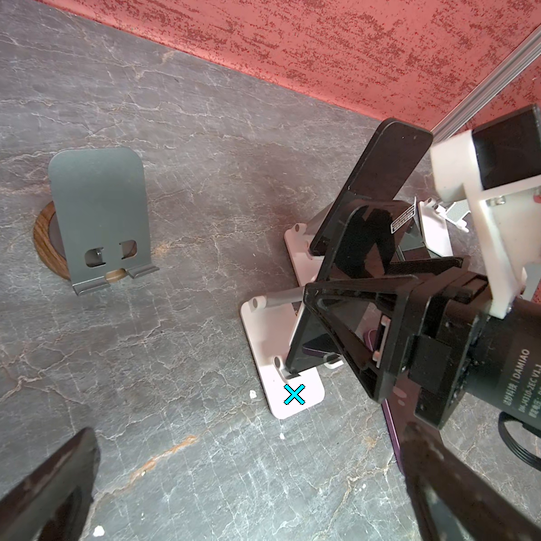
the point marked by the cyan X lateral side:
Right.
